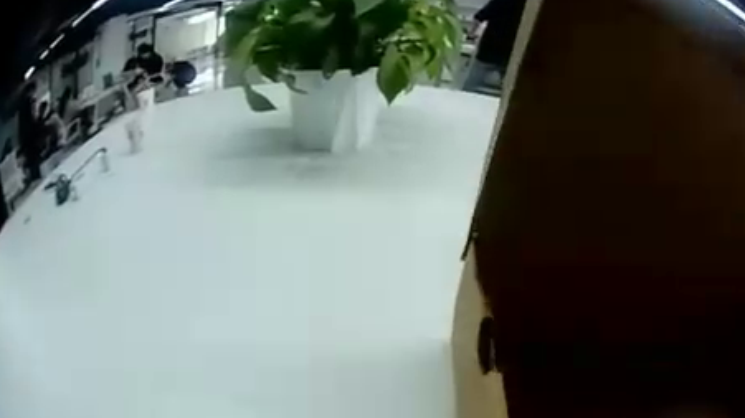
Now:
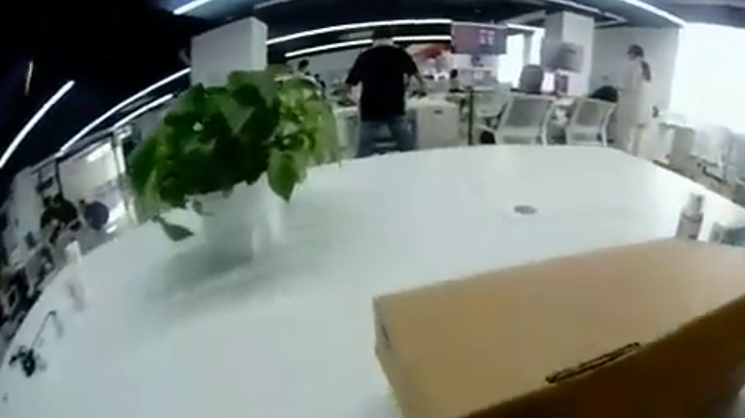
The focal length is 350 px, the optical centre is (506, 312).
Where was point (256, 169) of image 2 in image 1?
[366, 62]
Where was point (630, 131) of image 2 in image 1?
hidden
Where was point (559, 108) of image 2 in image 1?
hidden
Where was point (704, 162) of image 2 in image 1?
out of view
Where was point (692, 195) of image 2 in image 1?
out of view
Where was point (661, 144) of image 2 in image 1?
out of view
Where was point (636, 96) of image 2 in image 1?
out of view
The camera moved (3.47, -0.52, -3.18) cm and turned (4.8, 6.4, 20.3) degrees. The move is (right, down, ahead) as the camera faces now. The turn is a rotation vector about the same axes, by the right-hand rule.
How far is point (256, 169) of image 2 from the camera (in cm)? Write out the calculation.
Same point in image 1: (366, 62)
Lens distortion: too large to triangulate
Depth ≈ 35.7 cm
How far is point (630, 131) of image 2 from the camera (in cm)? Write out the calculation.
Same point in image 1: hidden, so can't triangulate
Depth ≈ 315.7 cm
